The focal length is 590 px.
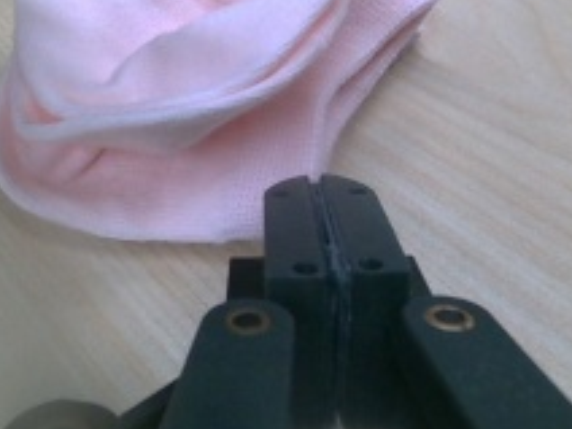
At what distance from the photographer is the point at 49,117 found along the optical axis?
0.110 meters

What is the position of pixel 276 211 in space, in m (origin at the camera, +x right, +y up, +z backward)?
(-0.001, 0.000, -0.081)

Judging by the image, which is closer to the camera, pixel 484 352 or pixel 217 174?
pixel 484 352

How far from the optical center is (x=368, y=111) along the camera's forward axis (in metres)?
0.130

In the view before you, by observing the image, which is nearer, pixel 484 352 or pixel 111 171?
pixel 484 352

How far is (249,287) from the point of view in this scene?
3.16 inches

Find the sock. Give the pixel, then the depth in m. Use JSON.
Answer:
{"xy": [190, 71], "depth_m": 0.106}

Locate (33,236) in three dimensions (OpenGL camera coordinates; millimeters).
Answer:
(-52, -4, -118)

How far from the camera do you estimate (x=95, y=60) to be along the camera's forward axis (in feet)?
0.379

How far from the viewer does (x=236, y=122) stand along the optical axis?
0.359 feet

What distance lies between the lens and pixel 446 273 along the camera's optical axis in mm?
113

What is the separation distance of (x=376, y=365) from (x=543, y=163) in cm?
7.5

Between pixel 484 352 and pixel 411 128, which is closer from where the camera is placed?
pixel 484 352

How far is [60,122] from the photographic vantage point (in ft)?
0.350

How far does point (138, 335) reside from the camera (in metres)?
0.110

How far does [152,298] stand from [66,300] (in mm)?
17

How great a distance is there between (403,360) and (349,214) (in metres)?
0.023

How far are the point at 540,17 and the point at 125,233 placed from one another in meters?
0.110
